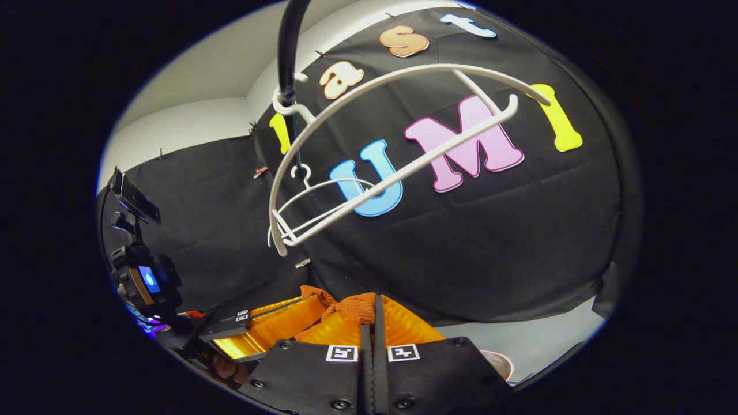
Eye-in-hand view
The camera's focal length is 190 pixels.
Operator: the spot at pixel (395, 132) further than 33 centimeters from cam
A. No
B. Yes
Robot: B
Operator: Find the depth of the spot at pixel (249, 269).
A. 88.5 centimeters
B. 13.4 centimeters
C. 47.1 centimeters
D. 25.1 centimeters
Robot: A
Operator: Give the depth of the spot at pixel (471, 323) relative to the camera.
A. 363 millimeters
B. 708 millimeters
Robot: B
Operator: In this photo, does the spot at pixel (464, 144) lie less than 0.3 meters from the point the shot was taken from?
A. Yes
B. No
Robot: B
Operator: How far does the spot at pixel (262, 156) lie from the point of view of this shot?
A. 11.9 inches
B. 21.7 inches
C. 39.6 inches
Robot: C
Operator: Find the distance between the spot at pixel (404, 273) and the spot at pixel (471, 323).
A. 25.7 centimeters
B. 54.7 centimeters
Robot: B
